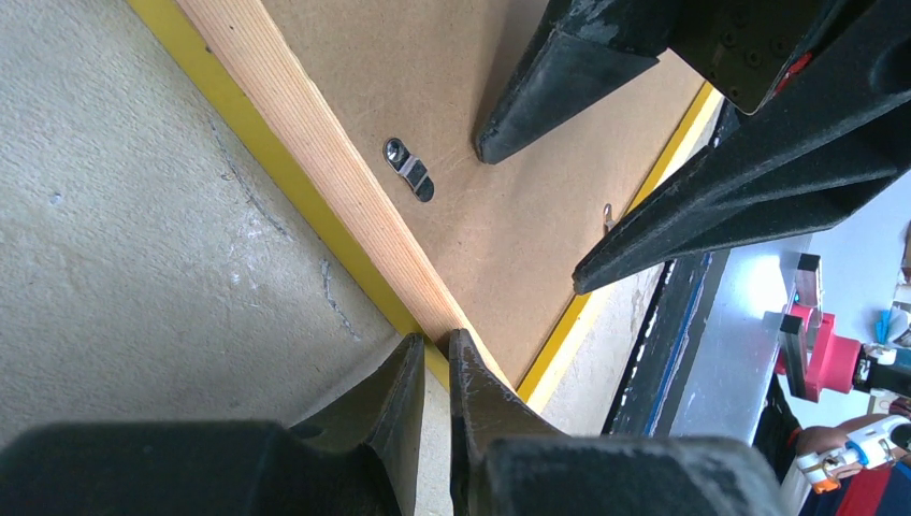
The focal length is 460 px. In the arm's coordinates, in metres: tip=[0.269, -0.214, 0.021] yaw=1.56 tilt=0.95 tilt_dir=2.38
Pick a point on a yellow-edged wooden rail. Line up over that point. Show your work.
Yellow-edged wooden rail: at (322, 140)
Spot straight below the gripper: (438, 340)
Error right in the picture ≈ -0.040 m
Error up in the picture ≈ 0.060 m
Picture right, in the arm's axes = (cos(yaw), sin(yaw)) = (cos(1.56), sin(1.56)) = (0.011, 1.000)
Picture up, in the arm's axes = (-sin(yaw), cos(yaw)) = (-1.000, 0.011)
Move = error right × picture right + error up × picture up = -0.040 × (0.011, 1.000) + 0.060 × (-1.000, 0.011) = (-0.060, -0.039) m
New position = tip + move = (0.269, -0.214) + (-0.060, -0.039) = (0.209, -0.253) m
Length of the move = √((-0.060)² + (-0.039)²) = 0.072 m
Lined up before the move (within 0.02 m)? 0.072 ≥ 0.02, so no
